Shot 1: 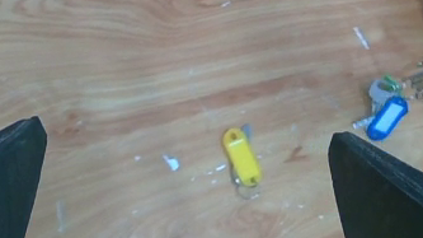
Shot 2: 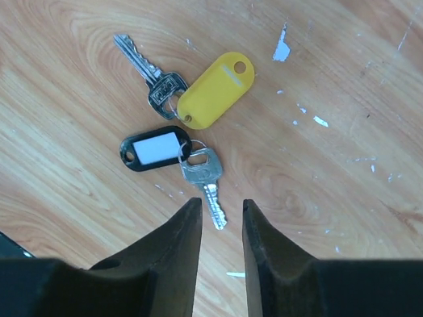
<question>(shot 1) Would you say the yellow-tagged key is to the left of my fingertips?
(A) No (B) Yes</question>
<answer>(A)</answer>
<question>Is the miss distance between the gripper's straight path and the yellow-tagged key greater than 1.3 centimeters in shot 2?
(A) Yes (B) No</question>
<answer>(A)</answer>
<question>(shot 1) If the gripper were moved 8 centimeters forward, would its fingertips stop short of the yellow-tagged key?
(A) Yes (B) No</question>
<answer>(A)</answer>
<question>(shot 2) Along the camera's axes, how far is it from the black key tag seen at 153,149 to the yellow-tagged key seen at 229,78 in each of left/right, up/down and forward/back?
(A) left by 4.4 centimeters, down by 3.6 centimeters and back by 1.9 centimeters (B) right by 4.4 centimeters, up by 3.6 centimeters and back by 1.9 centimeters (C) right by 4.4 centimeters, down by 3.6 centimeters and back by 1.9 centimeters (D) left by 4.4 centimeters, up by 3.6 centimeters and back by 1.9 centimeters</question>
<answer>(B)</answer>
